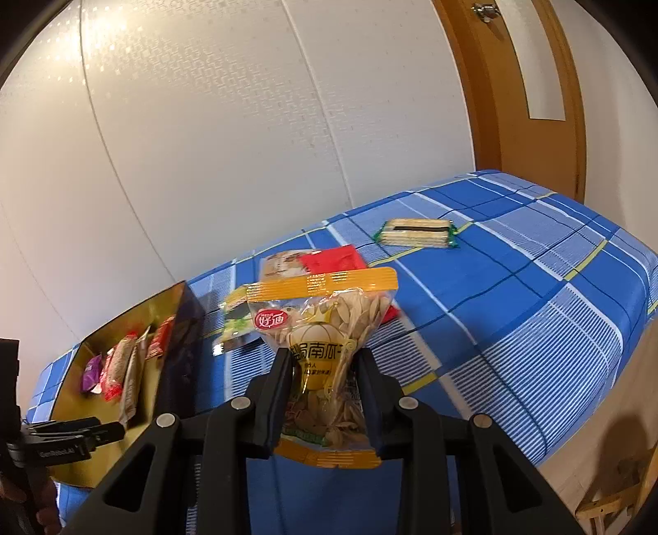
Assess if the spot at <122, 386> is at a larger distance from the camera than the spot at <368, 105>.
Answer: no
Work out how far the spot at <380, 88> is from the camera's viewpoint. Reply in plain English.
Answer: About 37.2 centimetres from the camera.
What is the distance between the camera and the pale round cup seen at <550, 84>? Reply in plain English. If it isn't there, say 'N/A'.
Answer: N/A
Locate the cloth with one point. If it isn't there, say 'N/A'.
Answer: <513, 312>
